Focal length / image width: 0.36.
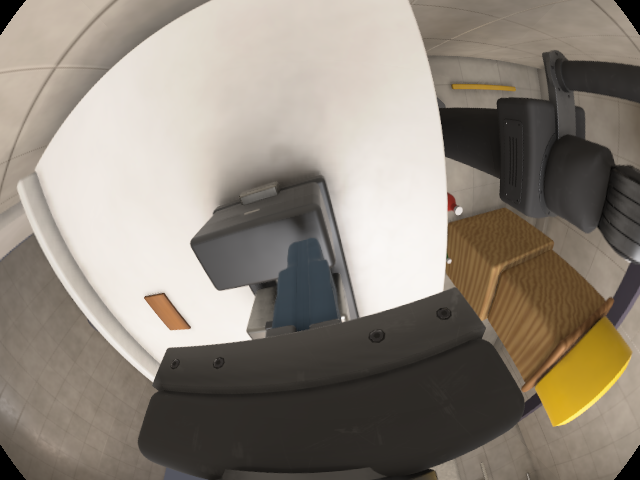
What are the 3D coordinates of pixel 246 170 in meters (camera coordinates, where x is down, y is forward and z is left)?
(-0.076, 0.233, 0.080)

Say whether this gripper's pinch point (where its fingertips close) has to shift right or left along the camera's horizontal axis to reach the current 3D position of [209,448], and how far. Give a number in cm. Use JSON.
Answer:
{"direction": "left", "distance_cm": 1.9}

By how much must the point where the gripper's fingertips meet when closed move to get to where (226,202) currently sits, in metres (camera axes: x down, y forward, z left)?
(-0.052, 0.096, 0.100)

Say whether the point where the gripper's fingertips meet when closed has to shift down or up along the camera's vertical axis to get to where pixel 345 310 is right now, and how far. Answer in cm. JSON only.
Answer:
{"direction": "down", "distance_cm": 6.1}

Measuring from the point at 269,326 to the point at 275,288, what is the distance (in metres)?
0.065

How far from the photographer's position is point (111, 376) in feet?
5.825

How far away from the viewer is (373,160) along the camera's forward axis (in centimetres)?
23.2

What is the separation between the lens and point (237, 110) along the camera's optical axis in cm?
20.1

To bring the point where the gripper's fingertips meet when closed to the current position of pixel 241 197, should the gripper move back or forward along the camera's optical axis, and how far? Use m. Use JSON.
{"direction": "forward", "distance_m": 0.054}

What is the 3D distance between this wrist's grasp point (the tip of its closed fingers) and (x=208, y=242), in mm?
82

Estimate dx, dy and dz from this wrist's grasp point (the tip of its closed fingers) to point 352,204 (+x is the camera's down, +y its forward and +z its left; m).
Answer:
(-0.049, 0.102, -0.046)

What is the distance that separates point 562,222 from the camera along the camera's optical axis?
38.28 inches

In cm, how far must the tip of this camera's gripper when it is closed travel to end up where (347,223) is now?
12.4

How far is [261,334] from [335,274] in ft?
0.357

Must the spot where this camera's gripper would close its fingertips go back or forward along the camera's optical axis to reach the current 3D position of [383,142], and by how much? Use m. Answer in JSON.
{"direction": "forward", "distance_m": 0.068}

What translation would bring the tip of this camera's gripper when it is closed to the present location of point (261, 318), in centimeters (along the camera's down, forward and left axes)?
(7.6, 7.8, 5.4)

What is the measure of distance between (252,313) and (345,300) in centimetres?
10.5

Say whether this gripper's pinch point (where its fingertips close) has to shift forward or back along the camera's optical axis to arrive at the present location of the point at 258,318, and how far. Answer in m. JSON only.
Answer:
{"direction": "forward", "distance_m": 0.079}

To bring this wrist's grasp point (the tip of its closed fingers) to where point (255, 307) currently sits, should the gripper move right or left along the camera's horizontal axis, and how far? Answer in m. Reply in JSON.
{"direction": "left", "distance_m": 0.066}

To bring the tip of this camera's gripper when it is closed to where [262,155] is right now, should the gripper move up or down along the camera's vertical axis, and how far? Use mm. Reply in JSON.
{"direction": "up", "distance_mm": 98}
